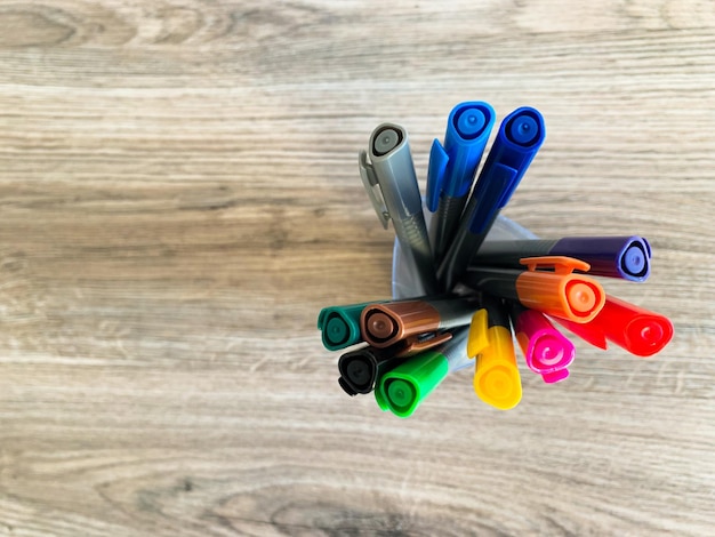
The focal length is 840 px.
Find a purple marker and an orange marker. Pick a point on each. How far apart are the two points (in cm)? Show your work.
Purple marker: pixel (579, 248), depth ≈ 29.7 cm
Orange marker: pixel (544, 287), depth ≈ 27.6 cm
Difference in the image plane ≈ 2.2 cm
Depth difference = 29.7 - 27.6 = 2.1 cm
Straight-line distance = √(difference in the image plane² + depth difference²) = √(2.2² + 2.1²) = 3.0 cm
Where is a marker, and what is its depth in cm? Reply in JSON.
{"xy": [492, 190], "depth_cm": 31.2}
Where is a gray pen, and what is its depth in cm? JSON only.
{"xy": [398, 197], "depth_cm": 30.7}
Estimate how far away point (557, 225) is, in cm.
39.6
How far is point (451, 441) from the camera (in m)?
0.413
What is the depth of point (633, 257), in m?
0.281
